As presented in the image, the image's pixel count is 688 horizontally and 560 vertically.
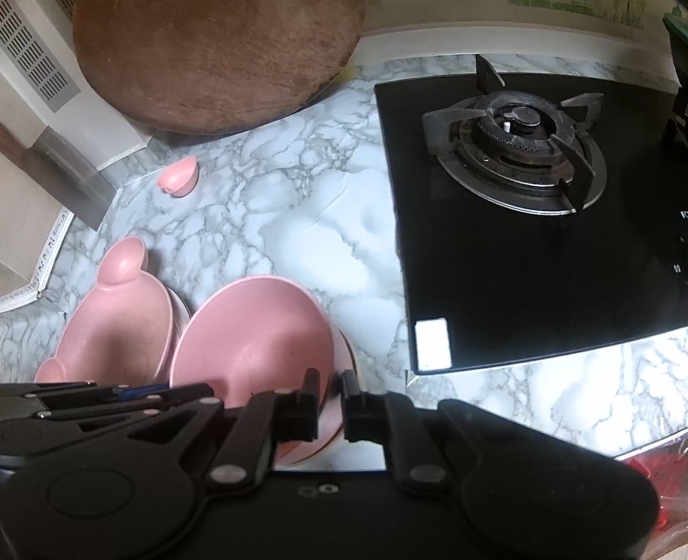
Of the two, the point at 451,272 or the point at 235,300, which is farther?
the point at 451,272

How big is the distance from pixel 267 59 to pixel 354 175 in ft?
0.67

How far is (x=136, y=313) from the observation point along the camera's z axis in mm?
309

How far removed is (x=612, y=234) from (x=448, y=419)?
0.976 ft

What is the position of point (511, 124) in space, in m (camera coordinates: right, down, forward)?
(0.175, -0.162, 0.294)

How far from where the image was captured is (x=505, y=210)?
0.29 meters

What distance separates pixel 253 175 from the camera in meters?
0.41

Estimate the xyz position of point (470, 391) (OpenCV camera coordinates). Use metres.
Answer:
(0.094, 0.081, 0.229)

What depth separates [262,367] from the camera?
8.22 inches

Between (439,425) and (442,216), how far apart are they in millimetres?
251

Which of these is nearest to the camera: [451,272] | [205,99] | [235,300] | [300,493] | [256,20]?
[300,493]

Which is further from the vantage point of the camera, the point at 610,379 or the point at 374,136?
the point at 374,136

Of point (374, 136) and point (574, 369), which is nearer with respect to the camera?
point (574, 369)

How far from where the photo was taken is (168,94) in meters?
0.38

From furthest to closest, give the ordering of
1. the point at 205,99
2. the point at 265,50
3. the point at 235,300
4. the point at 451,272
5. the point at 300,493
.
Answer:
the point at 205,99
the point at 265,50
the point at 451,272
the point at 235,300
the point at 300,493

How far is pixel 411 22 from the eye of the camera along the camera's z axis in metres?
0.42

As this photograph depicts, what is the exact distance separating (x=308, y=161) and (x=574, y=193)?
0.30 m

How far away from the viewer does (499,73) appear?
401 mm

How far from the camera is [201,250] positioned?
0.37 meters

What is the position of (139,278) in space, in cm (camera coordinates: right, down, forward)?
(-21.3, -0.4, 30.7)

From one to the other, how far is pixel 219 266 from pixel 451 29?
509mm

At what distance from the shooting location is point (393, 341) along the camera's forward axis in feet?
0.86

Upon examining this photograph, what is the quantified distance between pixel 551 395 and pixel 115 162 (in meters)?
0.67
